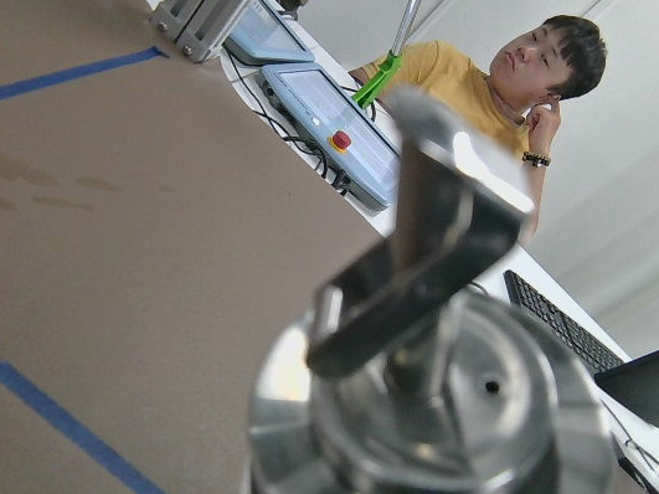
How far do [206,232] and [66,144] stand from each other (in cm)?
11.3

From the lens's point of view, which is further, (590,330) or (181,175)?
(590,330)

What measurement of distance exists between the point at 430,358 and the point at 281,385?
44 mm

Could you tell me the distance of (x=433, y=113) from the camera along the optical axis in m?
0.132

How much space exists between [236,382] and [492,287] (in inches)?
29.87

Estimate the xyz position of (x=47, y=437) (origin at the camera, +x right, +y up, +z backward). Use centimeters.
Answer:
(-13.2, -8.9, -27.1)

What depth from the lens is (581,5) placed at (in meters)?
2.108

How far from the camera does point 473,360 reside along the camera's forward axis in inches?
6.24

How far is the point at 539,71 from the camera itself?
1.381 m

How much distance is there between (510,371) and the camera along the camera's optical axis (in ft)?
0.510

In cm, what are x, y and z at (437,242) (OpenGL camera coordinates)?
(2.4, 0.1, -12.8)

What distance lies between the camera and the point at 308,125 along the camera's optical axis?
0.864m

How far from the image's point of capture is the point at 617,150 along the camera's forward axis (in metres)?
2.304

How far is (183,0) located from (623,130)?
217.2 centimetres

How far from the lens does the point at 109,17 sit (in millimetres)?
535

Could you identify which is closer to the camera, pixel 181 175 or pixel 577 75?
pixel 181 175

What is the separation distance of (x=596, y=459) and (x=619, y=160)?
2478mm

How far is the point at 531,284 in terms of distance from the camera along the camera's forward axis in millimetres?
1184

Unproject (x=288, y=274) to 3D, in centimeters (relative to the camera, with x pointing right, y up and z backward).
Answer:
(-3.4, -2.3, -47.9)

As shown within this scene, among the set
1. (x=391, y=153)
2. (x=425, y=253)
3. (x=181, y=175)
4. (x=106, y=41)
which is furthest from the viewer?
(x=391, y=153)

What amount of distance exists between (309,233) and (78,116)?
0.712ft

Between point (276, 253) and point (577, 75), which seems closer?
point (276, 253)

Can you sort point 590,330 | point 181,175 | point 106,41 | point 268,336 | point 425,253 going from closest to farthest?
point 425,253
point 268,336
point 181,175
point 106,41
point 590,330
